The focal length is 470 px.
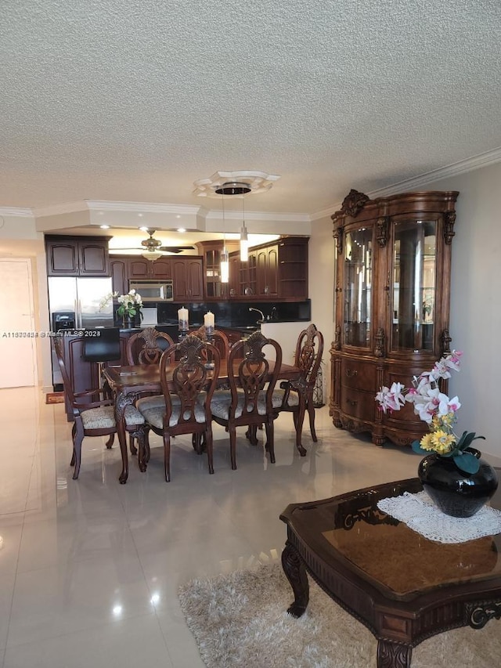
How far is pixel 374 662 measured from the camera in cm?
178

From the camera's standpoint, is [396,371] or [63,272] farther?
[63,272]

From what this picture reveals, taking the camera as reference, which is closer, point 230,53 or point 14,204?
point 230,53

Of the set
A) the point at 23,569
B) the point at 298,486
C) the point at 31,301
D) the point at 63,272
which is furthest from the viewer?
the point at 31,301

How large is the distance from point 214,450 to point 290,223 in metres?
3.24

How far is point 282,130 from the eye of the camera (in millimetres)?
3043

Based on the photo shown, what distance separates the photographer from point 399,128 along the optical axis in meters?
3.06

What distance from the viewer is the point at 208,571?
2.40 metres

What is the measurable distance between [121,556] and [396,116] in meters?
2.99

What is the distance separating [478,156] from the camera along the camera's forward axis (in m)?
3.73

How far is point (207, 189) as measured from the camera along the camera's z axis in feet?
14.9

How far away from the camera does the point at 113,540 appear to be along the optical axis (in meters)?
2.72

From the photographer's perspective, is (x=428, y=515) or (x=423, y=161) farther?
(x=423, y=161)

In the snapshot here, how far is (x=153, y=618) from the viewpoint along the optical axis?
2051 millimetres

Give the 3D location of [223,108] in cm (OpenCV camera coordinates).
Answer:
(-15, -128, 268)

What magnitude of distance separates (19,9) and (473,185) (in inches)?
137

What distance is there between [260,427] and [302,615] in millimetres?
3017

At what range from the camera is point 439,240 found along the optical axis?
13.4ft

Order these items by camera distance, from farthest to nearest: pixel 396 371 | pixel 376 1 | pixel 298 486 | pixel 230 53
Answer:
pixel 396 371, pixel 298 486, pixel 230 53, pixel 376 1

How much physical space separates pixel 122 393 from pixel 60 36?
2315 mm

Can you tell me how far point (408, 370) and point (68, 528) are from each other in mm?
2941

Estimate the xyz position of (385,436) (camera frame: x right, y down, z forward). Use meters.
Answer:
(1.26, 0.95, 4.39)

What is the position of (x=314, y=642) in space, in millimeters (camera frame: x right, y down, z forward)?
(252, 1220, 1864)
